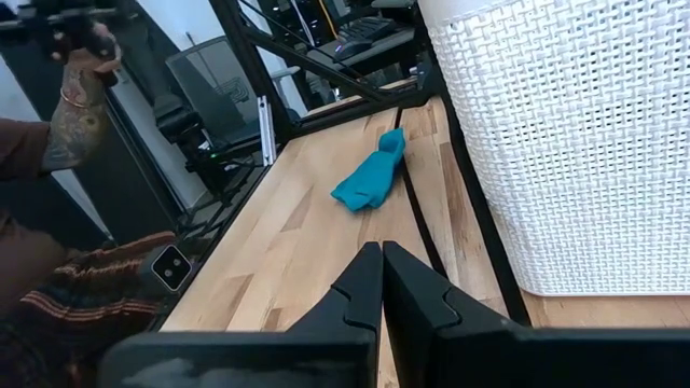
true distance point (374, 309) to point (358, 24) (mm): 1243
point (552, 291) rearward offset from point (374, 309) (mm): 168
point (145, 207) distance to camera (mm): 2318
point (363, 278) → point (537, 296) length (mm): 217
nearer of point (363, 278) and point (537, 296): point (363, 278)
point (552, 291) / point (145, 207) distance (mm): 2573
